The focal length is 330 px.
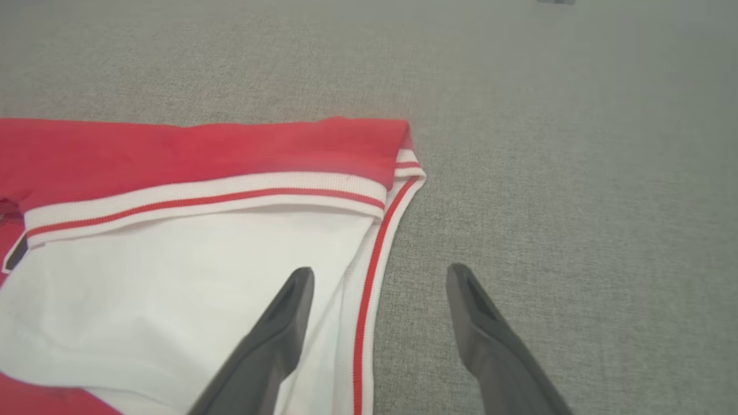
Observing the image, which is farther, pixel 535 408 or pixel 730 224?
pixel 730 224

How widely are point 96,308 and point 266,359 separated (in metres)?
0.10

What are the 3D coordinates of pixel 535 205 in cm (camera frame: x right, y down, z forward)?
(8.6, -0.1, 17.0)

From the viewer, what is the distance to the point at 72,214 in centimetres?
14.5

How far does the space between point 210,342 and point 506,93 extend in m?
0.22

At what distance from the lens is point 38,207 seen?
0.14m

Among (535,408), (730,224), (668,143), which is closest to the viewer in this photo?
(535,408)

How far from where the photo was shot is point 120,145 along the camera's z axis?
0.611 feet

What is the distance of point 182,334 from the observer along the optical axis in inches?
4.93

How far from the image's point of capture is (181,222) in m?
0.15

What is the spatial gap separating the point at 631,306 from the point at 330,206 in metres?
0.14

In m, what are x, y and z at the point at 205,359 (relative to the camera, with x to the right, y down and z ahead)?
(-0.062, 0.057, 0.119)

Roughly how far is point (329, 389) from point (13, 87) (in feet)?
1.07

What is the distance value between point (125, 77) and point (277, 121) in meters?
0.13

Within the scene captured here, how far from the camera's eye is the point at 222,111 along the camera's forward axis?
0.22 m

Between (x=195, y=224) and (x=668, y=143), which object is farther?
(x=668, y=143)

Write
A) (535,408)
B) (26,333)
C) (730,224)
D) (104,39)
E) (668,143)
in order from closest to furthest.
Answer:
(535,408) < (26,333) < (730,224) < (668,143) < (104,39)

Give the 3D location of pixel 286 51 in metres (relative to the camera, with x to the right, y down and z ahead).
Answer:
(-0.061, -0.115, 0.259)

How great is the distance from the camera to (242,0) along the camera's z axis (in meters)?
0.33

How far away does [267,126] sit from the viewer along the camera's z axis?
0.19 metres

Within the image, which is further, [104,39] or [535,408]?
[104,39]

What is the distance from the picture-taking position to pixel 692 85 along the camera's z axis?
0.24m

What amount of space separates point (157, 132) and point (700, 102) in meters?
0.35
